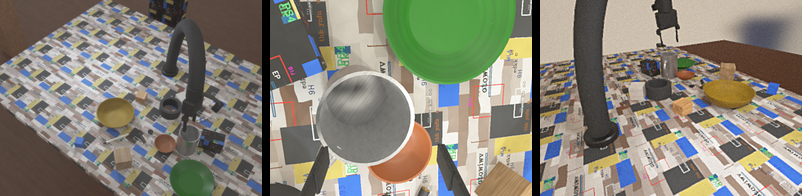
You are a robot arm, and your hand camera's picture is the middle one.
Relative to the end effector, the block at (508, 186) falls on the right.
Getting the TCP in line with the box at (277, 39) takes 9.6 centimeters to the left and 6.5 centimeters up.
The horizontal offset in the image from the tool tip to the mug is 2.3 centimeters to the left.
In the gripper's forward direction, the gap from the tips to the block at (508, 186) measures 12.8 centimeters.
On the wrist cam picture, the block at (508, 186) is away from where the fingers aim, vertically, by 14.4 centimeters down.
